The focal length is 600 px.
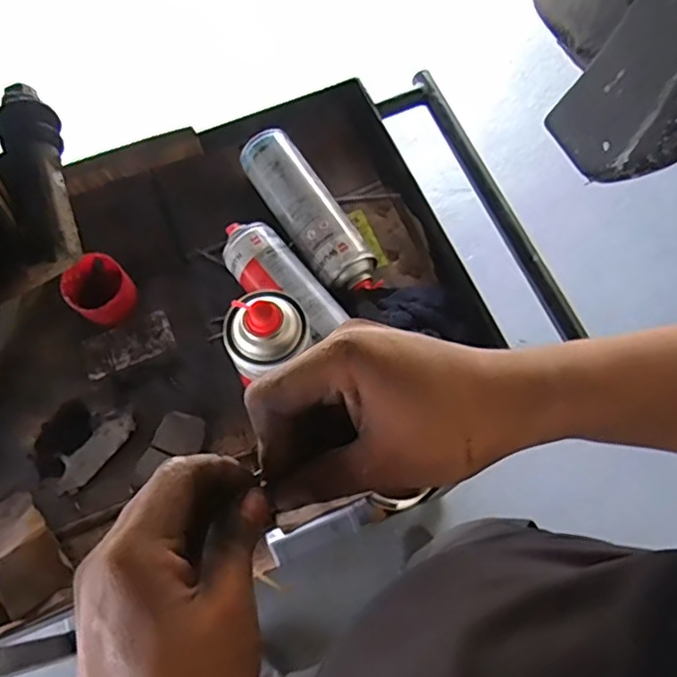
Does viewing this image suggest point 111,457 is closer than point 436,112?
Yes

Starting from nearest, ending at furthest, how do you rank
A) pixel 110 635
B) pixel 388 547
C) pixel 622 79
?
pixel 622 79, pixel 110 635, pixel 388 547

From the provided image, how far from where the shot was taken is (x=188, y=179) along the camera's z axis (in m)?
0.72

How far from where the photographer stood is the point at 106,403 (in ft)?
2.08

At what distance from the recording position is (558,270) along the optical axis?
1.72 m

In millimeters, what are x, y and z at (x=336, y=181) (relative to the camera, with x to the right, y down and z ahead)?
(-3, -187, 719)

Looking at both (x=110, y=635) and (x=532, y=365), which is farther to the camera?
(x=532, y=365)

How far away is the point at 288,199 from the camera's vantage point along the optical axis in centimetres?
65.7

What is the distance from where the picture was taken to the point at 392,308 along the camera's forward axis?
2.067 ft

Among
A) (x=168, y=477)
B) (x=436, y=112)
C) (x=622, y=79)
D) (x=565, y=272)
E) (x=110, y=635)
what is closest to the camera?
(x=622, y=79)

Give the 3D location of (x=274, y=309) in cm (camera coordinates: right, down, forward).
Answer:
(-4.6, -2.1, 43.6)

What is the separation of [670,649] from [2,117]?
0.36 metres

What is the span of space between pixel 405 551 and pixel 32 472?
0.84m

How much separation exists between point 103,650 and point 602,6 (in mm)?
281

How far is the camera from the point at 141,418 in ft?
2.06

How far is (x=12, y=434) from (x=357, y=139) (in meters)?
0.50

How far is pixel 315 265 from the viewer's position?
63.5cm

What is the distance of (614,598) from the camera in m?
0.28

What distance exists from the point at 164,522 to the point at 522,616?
180 mm

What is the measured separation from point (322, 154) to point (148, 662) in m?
0.61

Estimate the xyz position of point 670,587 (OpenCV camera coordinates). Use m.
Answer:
(0.147, 0.110, 0.267)

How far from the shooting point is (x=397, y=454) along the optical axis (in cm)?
26.2

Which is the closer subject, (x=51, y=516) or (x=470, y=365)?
(x=470, y=365)
